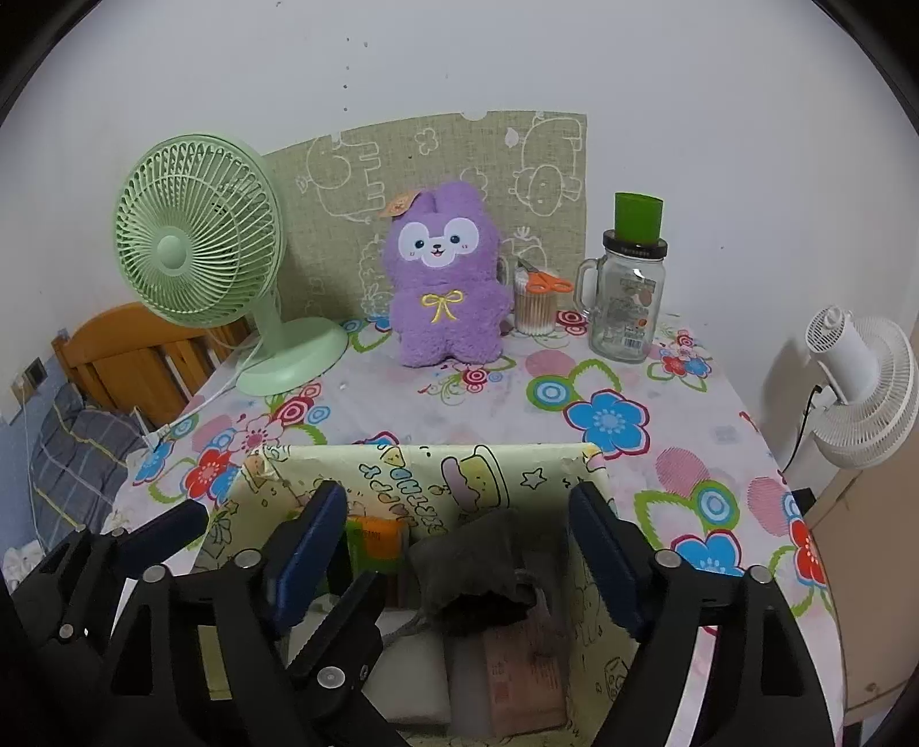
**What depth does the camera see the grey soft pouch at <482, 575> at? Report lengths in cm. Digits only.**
14.2

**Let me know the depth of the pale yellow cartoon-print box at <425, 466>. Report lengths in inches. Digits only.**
6.9

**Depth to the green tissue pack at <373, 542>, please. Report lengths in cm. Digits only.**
17.7

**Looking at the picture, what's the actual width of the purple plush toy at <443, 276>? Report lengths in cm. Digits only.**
12.1

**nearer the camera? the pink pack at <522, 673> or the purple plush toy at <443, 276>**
pink pack

